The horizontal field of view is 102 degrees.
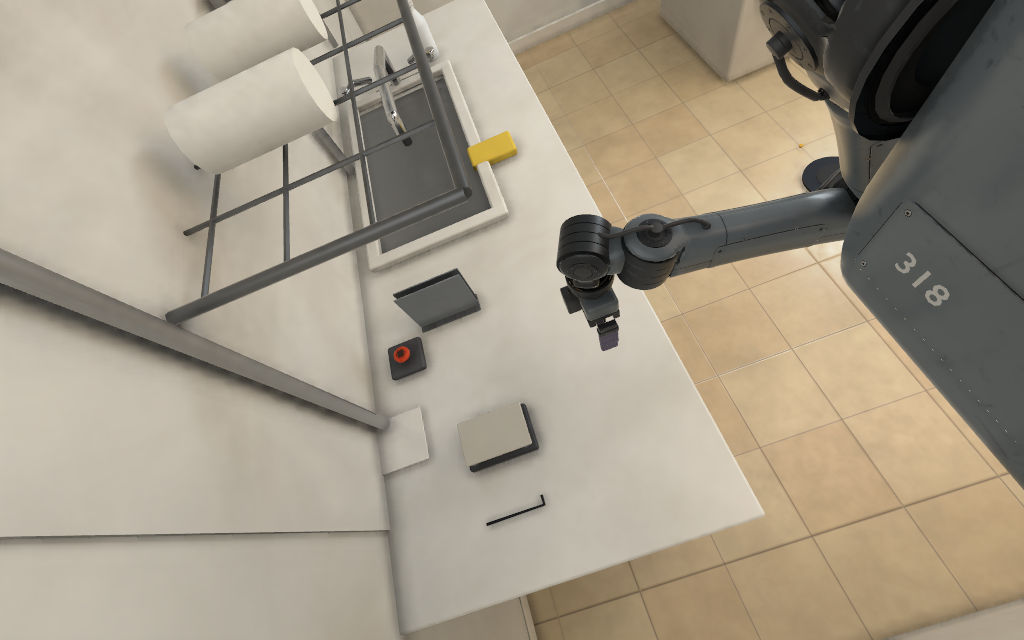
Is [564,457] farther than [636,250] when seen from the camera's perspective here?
Yes

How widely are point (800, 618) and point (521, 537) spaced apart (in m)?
1.204

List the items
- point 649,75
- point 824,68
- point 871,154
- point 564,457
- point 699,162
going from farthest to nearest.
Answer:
point 649,75
point 699,162
point 564,457
point 871,154
point 824,68

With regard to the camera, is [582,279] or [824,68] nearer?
[824,68]

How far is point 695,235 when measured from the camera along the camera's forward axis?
49.0 cm

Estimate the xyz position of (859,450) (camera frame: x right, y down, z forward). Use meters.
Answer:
(1.251, 0.470, 1.491)

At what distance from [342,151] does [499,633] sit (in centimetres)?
162.0

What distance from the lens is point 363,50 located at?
1739 mm

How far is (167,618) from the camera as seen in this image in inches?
16.57

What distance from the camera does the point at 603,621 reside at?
146.5 centimetres

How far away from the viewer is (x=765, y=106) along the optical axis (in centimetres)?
226.7

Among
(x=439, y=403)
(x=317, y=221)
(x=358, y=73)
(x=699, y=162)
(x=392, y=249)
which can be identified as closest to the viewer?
(x=439, y=403)

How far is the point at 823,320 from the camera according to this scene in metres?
1.713

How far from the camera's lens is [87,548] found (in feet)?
1.250

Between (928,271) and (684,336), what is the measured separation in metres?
1.670

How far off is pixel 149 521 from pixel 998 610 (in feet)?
6.759

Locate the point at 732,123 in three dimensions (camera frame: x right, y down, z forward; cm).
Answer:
(121.1, -107.9, 227.4)

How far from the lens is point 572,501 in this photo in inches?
31.03

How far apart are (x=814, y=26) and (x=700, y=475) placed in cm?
70.0

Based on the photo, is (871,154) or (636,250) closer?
(871,154)

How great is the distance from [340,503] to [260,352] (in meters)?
0.298

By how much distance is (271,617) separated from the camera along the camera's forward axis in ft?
1.743

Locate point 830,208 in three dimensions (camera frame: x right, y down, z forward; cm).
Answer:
(36.7, -12.9, 47.8)
